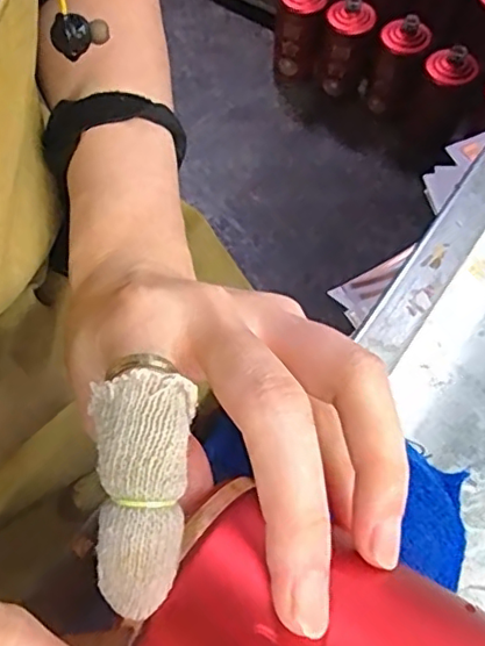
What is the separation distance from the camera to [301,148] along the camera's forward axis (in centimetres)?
116.4

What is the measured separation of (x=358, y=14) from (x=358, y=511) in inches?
40.77

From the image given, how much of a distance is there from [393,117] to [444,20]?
18.7 centimetres

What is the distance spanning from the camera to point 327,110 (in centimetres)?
118.4

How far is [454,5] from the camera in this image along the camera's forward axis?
112.8 centimetres

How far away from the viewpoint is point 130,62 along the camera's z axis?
32.3 cm

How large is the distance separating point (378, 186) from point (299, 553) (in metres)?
1.050

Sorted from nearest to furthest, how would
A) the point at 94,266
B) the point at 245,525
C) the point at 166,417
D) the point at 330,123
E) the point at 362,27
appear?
the point at 166,417 → the point at 245,525 → the point at 94,266 → the point at 362,27 → the point at 330,123

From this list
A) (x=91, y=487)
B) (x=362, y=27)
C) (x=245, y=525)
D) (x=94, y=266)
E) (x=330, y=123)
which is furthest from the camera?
(x=330, y=123)

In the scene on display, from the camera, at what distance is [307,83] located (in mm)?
1196

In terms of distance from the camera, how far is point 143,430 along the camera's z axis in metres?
0.159

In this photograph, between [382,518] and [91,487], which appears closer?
[382,518]

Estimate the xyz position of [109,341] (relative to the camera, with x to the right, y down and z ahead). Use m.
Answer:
(-0.038, 0.005, 0.186)

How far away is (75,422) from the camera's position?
374mm

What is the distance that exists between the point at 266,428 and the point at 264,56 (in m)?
1.212

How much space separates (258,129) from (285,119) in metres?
0.051

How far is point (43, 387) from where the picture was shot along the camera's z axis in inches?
12.64

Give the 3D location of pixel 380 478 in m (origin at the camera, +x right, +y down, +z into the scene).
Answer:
(0.036, 0.041, 0.179)

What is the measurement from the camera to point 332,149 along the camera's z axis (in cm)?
116.5

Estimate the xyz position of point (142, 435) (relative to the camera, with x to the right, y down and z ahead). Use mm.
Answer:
(-25, 27, 159)

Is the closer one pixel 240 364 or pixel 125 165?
pixel 240 364

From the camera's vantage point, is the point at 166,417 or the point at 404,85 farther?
the point at 404,85

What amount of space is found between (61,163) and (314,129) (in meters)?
0.932
